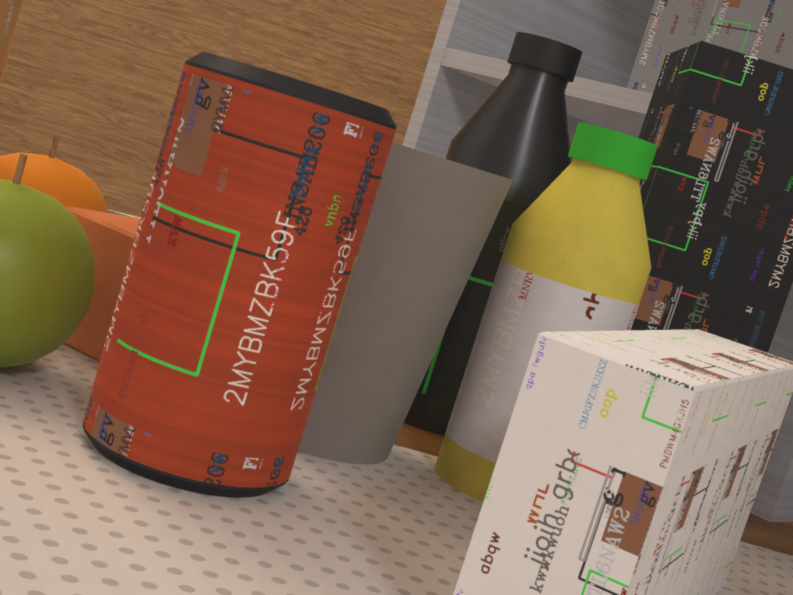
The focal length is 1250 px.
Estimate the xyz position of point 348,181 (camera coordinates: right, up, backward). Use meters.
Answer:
(-0.014, 0.033, -0.356)

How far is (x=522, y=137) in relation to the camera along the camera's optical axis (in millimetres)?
522

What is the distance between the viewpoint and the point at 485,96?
0.774 metres

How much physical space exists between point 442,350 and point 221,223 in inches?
7.84

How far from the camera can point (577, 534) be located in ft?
0.913

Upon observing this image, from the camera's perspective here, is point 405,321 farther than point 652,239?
No

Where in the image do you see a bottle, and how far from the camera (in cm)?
(552, 287), 43.8 cm

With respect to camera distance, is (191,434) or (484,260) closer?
(191,434)

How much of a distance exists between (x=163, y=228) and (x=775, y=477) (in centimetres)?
33.4

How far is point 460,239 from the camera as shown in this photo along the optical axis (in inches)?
17.00

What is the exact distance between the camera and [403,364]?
44.0cm

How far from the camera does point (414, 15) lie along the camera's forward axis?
3932 millimetres

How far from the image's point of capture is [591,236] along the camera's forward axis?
43.7cm

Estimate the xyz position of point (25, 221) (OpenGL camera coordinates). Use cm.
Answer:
(-11.9, 2.4, -40.0)

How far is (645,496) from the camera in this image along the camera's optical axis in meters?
0.272

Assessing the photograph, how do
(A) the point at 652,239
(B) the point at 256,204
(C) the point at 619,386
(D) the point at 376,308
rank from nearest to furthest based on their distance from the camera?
(C) the point at 619,386
(B) the point at 256,204
(D) the point at 376,308
(A) the point at 652,239

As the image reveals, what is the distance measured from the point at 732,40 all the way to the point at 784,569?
282 millimetres

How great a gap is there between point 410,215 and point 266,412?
0.094 meters
